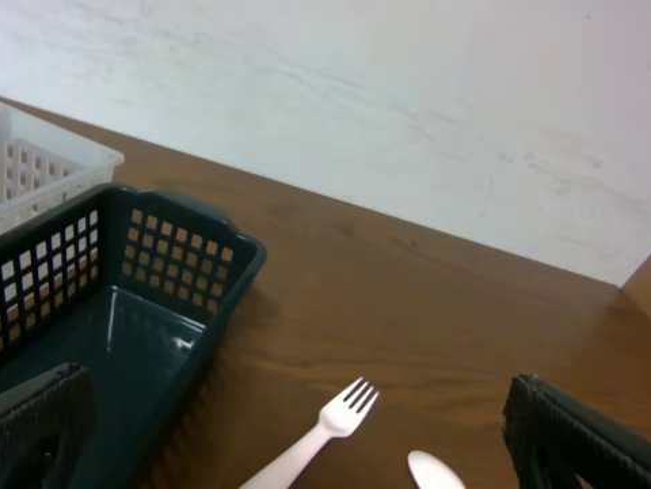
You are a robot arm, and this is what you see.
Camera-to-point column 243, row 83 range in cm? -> 54.2 centimetres
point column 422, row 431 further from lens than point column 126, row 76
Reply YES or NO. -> NO
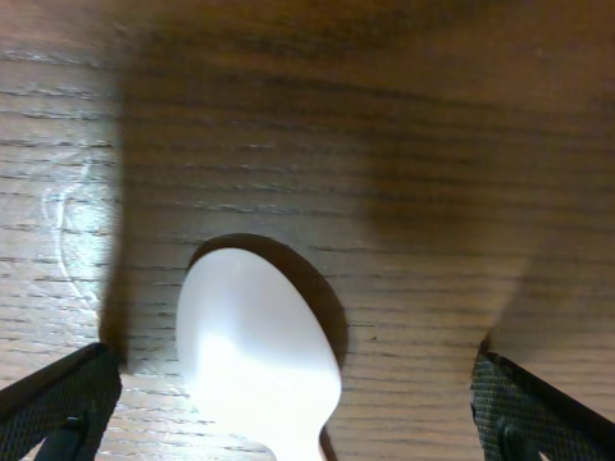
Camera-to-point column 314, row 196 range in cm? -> 7.8 centimetres
